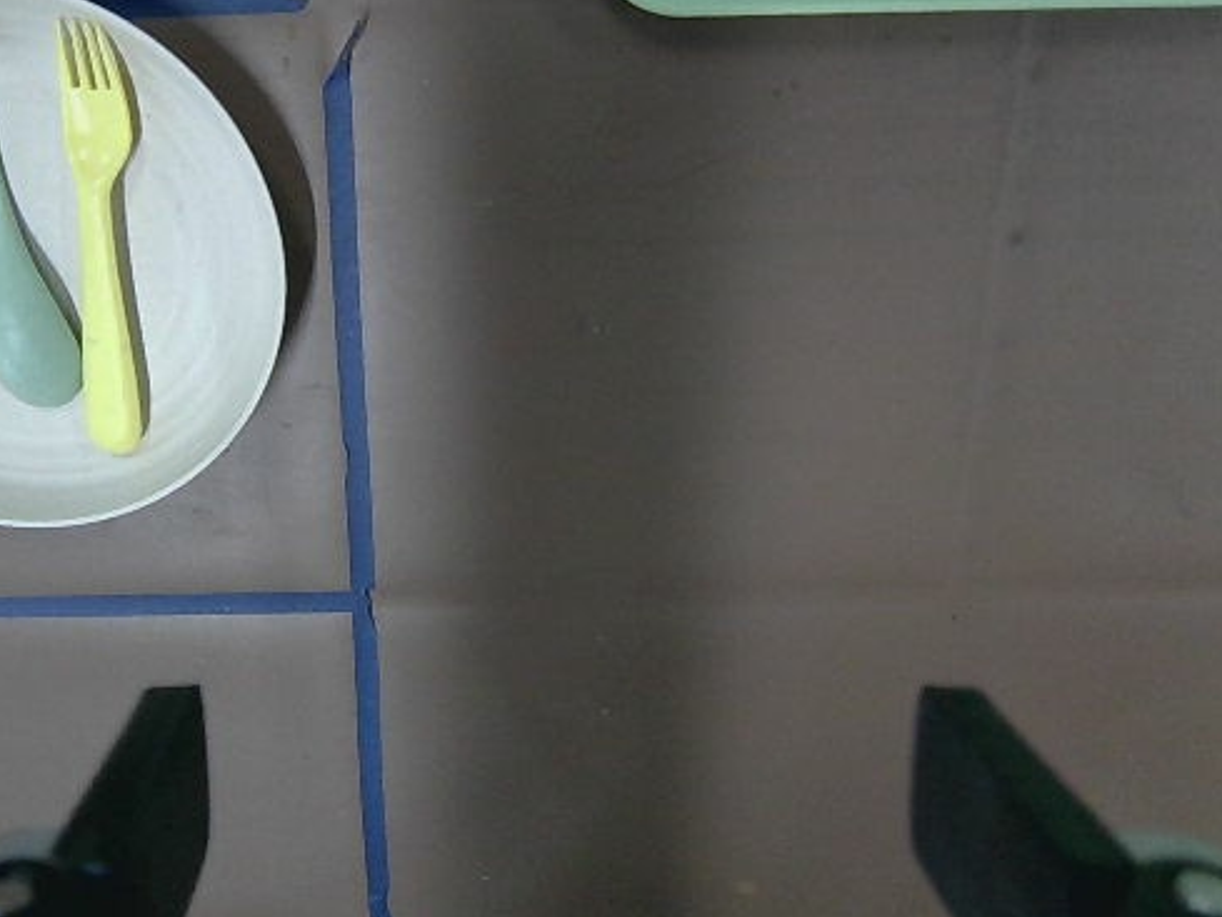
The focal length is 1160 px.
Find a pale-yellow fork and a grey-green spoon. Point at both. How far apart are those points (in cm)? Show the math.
Pale-yellow fork: pixel (96, 266), depth ≈ 41.7 cm
Grey-green spoon: pixel (3, 241), depth ≈ 41.8 cm
Offset across the image ≈ 3.5 cm
Depth offset = 41.8 − 41.7 = 0.1 cm
Distance = √(offset across the image² + depth offset²) = √(3.5² + 0.1²) = 3.5 cm
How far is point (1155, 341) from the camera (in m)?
0.429
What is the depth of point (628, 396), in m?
0.439
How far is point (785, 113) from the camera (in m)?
0.406
